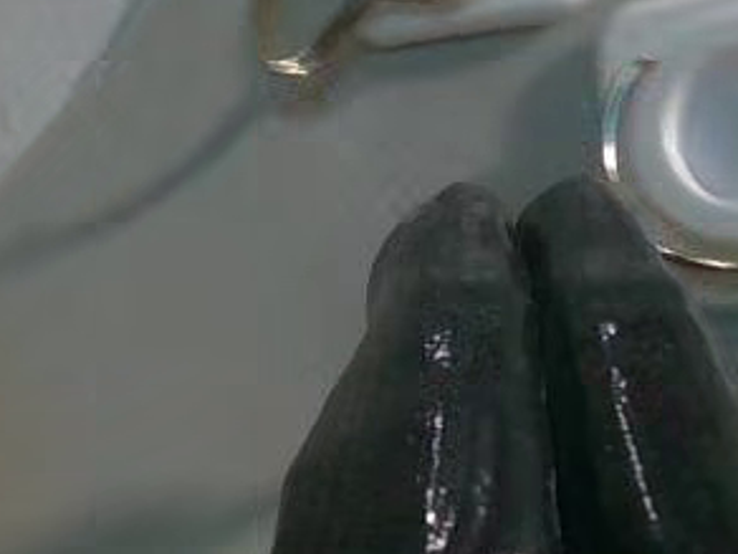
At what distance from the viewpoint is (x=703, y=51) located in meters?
0.139

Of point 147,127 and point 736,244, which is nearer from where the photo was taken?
point 736,244

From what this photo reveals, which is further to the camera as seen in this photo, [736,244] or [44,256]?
[44,256]

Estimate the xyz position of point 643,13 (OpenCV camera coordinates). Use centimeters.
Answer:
(4.0, -3.8, 14.5)

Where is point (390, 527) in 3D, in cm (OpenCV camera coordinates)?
(0.1, 1.4, 5.9)

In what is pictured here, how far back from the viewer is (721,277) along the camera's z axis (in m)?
0.133

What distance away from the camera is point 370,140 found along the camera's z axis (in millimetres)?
170

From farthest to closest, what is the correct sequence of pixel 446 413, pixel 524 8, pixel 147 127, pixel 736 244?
pixel 147 127, pixel 524 8, pixel 736 244, pixel 446 413

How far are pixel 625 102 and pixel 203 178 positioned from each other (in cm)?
8.3

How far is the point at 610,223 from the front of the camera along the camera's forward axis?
8.3 centimetres

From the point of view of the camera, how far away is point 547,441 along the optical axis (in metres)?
0.066

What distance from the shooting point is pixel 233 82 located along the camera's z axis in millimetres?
192

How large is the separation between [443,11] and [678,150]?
0.049 metres

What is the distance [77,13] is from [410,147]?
102mm

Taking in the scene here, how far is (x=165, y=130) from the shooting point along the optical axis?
0.658ft

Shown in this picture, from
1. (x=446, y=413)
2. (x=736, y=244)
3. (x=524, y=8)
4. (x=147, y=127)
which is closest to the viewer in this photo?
(x=446, y=413)

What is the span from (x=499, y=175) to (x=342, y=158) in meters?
0.031

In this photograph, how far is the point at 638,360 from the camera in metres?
0.066

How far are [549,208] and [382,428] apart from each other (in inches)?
1.23

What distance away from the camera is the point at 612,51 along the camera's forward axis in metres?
0.147

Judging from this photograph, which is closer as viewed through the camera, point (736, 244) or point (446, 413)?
point (446, 413)

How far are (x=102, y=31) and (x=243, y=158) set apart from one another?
58mm

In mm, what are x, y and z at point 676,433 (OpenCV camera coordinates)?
(18, 9, 62)
